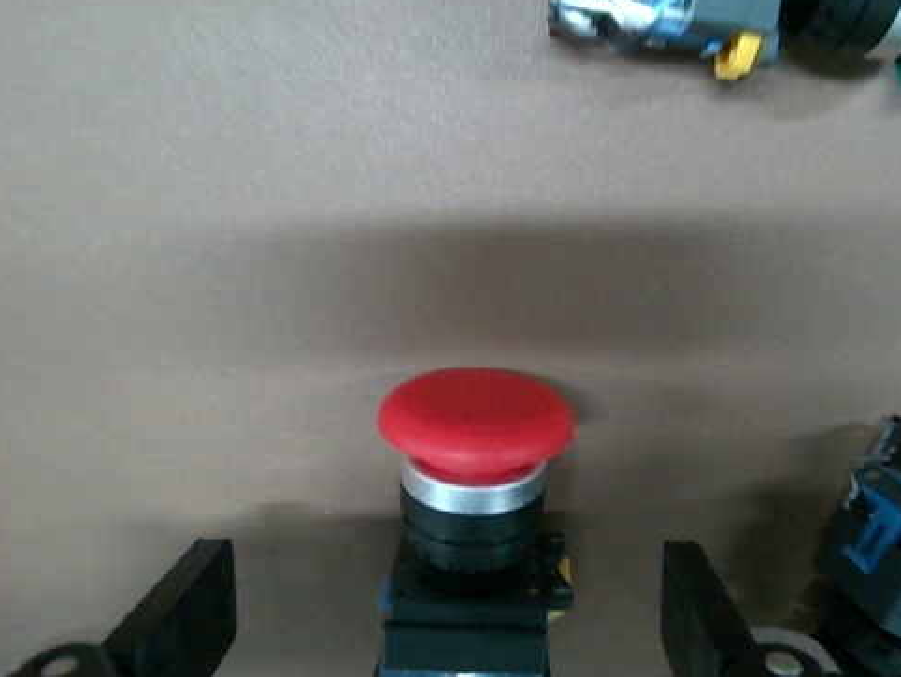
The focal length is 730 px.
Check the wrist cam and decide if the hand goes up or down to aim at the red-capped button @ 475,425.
up
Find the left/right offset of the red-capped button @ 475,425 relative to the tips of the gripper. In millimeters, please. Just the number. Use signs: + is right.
6
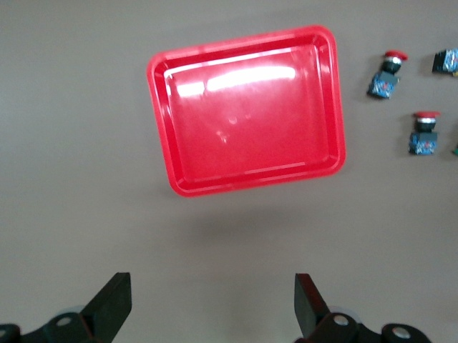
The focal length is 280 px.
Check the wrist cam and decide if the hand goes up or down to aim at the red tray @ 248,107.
up
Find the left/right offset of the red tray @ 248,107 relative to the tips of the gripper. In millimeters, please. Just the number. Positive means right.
42
